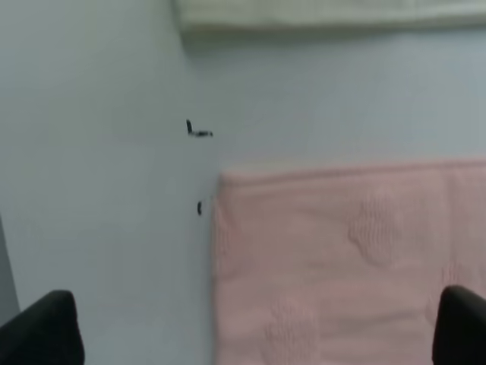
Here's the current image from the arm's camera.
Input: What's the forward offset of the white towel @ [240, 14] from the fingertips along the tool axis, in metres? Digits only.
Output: 0.128
